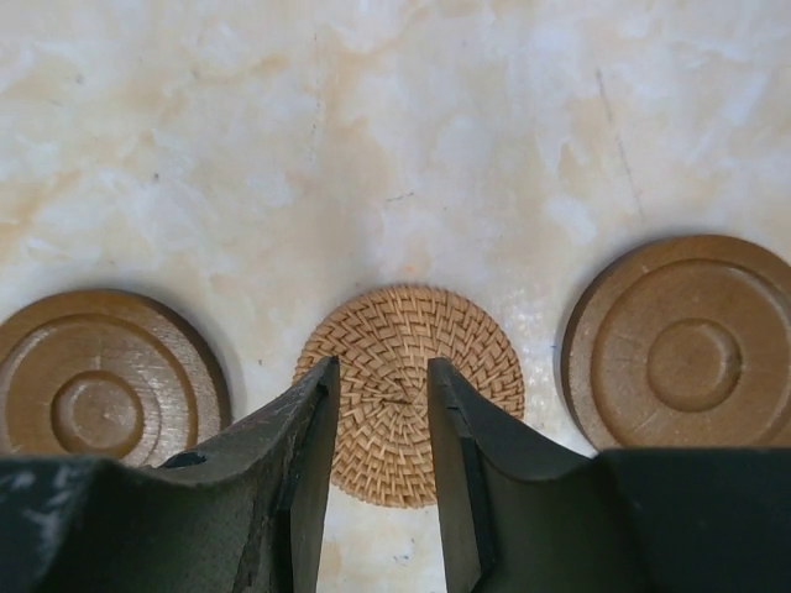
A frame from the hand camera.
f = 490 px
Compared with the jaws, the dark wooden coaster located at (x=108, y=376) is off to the left.
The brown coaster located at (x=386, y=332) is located 55 millimetres from the end effector's fingertips.
